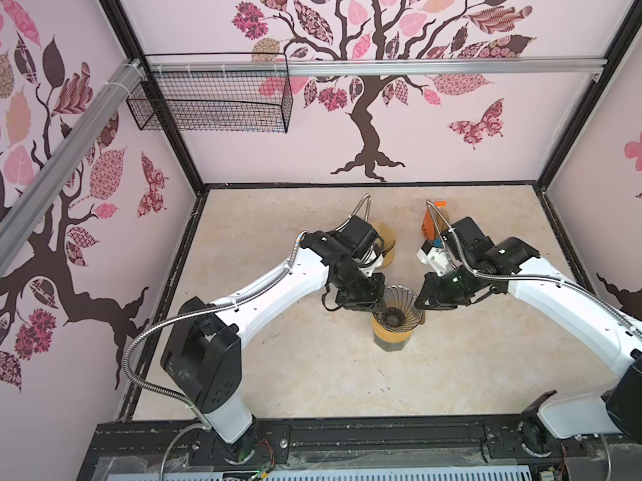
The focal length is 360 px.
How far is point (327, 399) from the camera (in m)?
0.811
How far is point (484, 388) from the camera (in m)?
0.831
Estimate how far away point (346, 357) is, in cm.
87.0
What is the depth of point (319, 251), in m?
0.586
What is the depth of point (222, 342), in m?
0.428
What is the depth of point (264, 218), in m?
1.146
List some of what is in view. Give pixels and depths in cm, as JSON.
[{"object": "grey glass server with knob", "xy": [390, 346], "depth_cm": 85.9}, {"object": "brown paper filter stack holder", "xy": [432, 226], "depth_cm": 101.3}, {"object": "black base rail frame", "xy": [494, 447], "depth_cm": 74.6}]
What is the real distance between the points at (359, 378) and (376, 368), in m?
0.047
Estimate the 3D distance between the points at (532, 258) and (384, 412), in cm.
48.1
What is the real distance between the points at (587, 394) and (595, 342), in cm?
13.5
